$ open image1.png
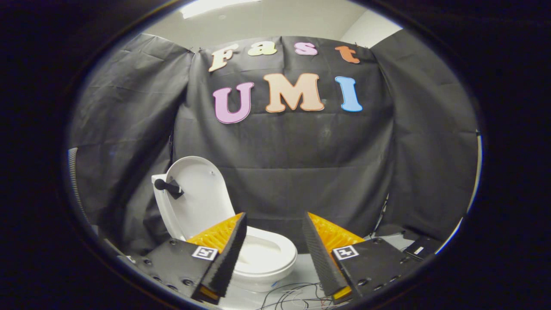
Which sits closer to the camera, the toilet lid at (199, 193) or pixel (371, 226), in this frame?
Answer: toilet lid at (199, 193)
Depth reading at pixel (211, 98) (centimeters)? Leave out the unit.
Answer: 83.1
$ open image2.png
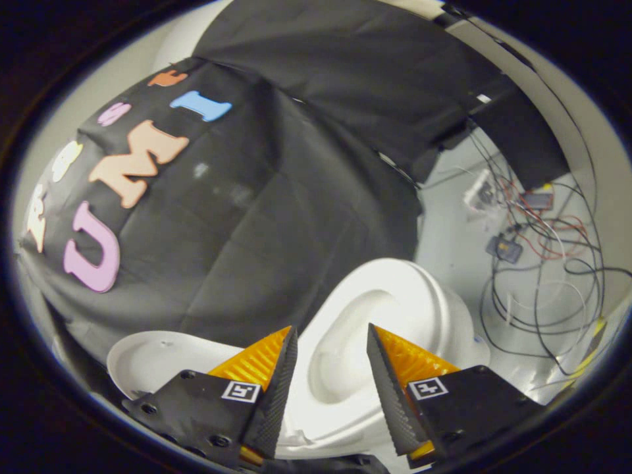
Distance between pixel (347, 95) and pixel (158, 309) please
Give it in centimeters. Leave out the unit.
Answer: 125.5
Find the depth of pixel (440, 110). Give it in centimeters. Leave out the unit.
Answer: 69.6
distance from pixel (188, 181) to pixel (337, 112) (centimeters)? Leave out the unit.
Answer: 76.7
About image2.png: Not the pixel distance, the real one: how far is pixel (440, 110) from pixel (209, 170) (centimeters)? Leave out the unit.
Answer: 101.3
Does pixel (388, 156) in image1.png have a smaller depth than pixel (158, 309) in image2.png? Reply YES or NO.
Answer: NO
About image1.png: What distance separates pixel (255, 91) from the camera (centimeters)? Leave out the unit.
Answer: 77.5
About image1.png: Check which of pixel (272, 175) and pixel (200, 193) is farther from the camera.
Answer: pixel (272, 175)
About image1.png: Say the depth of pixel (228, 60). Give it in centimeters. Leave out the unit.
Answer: 77.1
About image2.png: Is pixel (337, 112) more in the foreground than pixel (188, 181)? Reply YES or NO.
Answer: NO
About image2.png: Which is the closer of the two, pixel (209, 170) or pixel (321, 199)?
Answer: pixel (209, 170)
